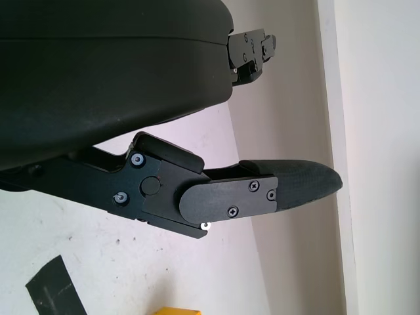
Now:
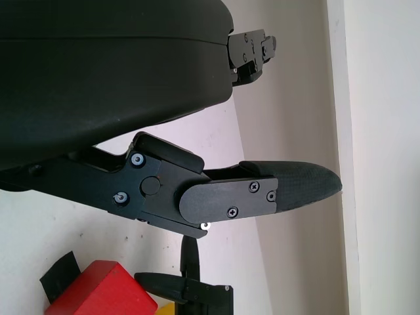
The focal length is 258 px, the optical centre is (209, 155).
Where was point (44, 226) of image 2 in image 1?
[31, 230]
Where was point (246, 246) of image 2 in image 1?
[242, 247]
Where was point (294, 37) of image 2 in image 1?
[286, 37]
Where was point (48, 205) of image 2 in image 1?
[35, 208]
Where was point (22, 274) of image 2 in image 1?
[7, 280]
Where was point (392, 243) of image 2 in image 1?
[387, 241]
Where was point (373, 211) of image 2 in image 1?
[368, 210]
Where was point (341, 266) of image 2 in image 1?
[337, 265]
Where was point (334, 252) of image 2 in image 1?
[330, 251]
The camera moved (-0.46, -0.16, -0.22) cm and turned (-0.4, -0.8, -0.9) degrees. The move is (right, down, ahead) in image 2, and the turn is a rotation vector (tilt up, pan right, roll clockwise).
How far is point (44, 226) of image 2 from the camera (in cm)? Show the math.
Match in image 1: (31, 230)
Lens distortion: small
With the camera's turn undone = (31, 230) rotated by (0.4, 0.8, 0.9) degrees = (35, 225)
Parallax in x = 35 - 44 = -9 px, too small to triangulate
Estimated depth: about 17.5 cm
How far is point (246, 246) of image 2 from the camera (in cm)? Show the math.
Match in image 1: (242, 247)
Lens distortion: small
With the camera's turn undone = (242, 247) rotated by (0.4, 0.8, 0.9) degrees = (244, 246)
Parallax in x = 244 - 246 = -2 px, too small to triangulate
Estimated depth: about 57.9 cm
